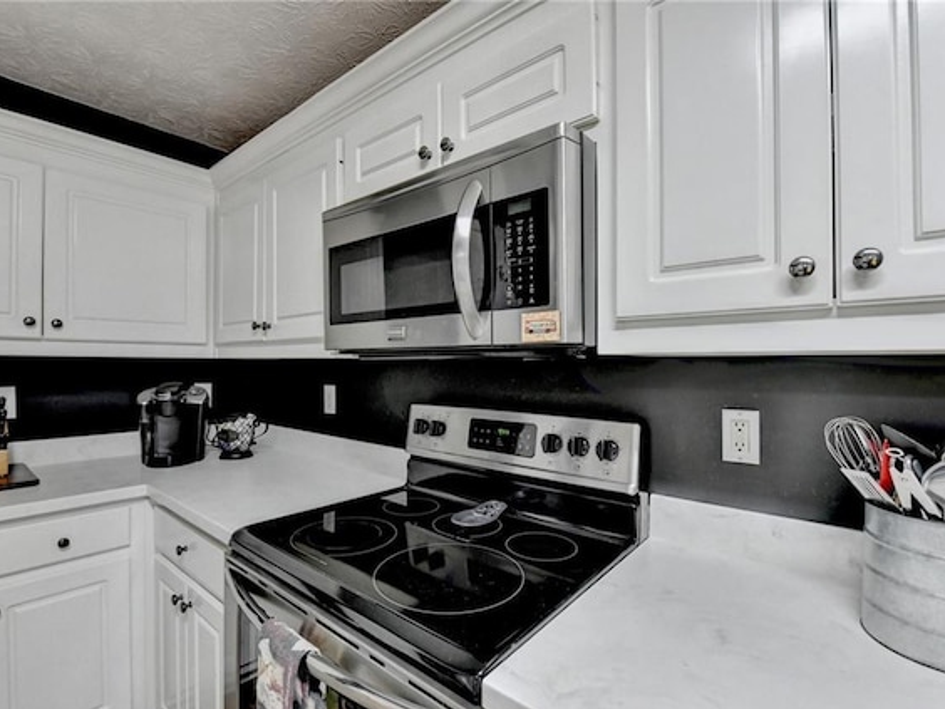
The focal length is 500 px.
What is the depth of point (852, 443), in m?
0.879
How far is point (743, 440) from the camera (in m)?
1.039
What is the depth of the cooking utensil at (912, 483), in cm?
68.4
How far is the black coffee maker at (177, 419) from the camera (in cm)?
190.8
